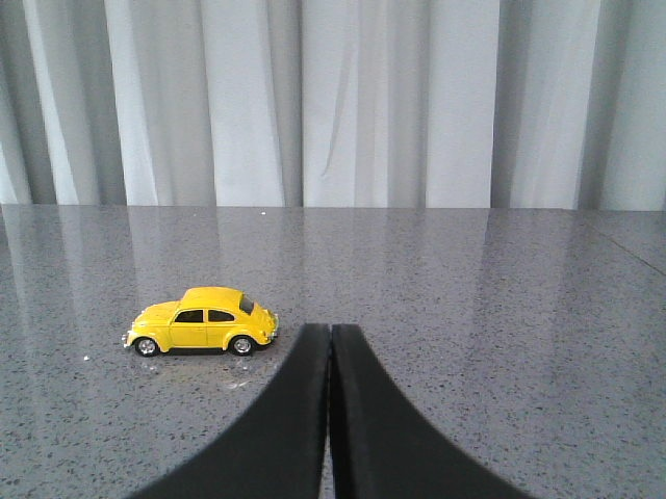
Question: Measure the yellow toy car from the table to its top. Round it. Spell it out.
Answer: four centimetres

